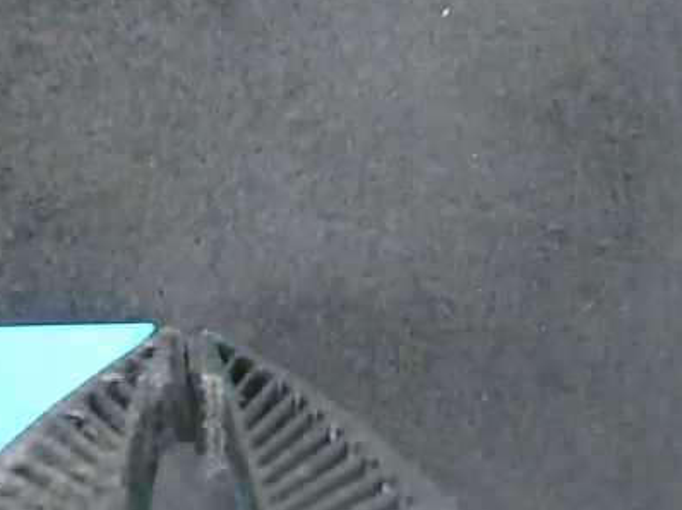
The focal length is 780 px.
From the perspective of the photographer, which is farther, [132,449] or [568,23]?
[568,23]

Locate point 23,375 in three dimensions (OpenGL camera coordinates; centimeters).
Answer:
(-5.8, -2.2, -13.6)

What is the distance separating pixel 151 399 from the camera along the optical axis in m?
0.109

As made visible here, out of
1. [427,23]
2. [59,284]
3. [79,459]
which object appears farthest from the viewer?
[427,23]

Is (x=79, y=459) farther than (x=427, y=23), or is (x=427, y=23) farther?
(x=427, y=23)

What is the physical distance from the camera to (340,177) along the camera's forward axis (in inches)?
6.29

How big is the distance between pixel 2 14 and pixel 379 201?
0.084 meters

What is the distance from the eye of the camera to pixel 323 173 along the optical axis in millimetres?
159

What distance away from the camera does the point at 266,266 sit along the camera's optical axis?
6.06 inches

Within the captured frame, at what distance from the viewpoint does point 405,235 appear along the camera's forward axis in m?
0.162

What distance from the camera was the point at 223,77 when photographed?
0.156m

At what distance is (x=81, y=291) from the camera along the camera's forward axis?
14.4 centimetres

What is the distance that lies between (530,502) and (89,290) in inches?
3.83

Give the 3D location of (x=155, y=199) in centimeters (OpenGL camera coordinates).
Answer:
(-3.6, 1.1, -15.0)

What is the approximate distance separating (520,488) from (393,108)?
8.1 cm

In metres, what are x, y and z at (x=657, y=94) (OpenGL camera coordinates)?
(0.068, 0.035, -0.179)

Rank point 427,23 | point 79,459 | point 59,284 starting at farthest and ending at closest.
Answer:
1. point 427,23
2. point 59,284
3. point 79,459

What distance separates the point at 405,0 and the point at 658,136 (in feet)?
0.205

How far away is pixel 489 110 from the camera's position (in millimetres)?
169

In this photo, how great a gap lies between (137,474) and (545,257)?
10.2cm

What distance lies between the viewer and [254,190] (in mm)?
155

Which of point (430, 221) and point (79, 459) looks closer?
point (79, 459)
